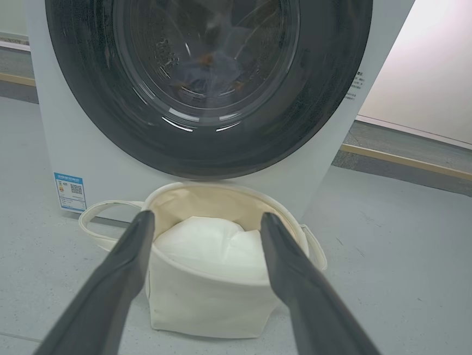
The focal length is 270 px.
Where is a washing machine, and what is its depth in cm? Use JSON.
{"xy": [199, 90], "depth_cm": 57.3}
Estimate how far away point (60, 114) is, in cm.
51.1
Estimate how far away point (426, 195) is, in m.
1.17
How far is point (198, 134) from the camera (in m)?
0.50
